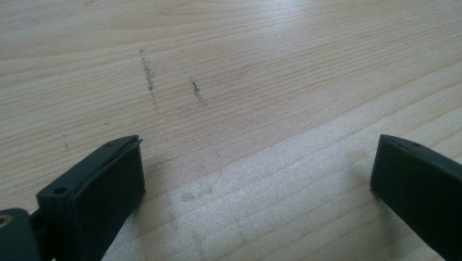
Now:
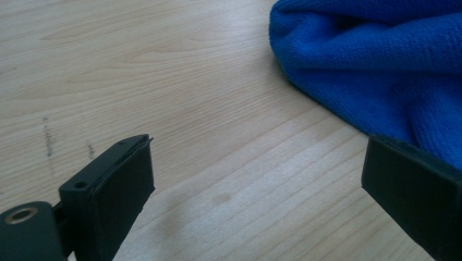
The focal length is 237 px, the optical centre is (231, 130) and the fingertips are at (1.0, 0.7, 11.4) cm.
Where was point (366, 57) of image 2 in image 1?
out of view
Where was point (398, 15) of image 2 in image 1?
out of view
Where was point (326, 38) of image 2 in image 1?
out of view
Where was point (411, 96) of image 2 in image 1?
out of view
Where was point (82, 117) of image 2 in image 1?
[181, 52]
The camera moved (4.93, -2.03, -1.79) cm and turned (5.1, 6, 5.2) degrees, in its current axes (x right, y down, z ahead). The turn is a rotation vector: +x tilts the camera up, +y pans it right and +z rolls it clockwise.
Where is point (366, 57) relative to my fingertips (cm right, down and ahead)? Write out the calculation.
In image 1: out of view, so can't triangulate
Estimated depth: about 12.4 cm
Right of the camera = (x - centre x) * depth / focal length = (366 - 231) * 12.4 / 237 = 7.1 cm
Down from the camera = (y - centre y) * depth / focal length = (57 - 130) * 12.4 / 237 = -3.8 cm
From the fingertips = (right, down, depth) - fingertips = (7.1, -3.8, 12.4) - (1.0, 0.7, 11.4) = (6.1, -4.5, 1.0) cm
Would the fingertips close on that exact spot? no
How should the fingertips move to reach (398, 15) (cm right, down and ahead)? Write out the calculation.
In image 1: out of view, so can't triangulate
Estimated depth: about 12.0 cm
Right of the camera = (x - centre x) * depth / focal length = (398 - 231) * 12.0 / 237 = 8.5 cm
Down from the camera = (y - centre y) * depth / focal length = (15 - 130) * 12.0 / 237 = -5.8 cm
From the fingertips = (right, down, depth) - fingertips = (8.5, -5.8, 12.0) - (1.0, 0.7, 11.4) = (7.5, -6.5, 0.6) cm
Would the fingertips close on that exact spot? no
